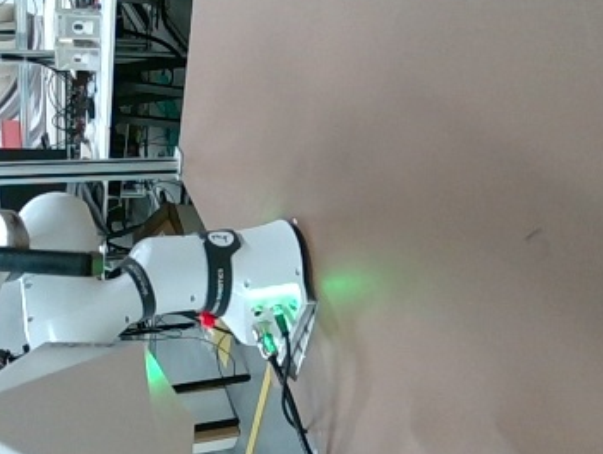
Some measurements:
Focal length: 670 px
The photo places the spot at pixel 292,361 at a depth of 1024 mm.
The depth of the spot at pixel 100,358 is 175 mm.
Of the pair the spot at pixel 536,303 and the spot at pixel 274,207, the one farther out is the spot at pixel 274,207.
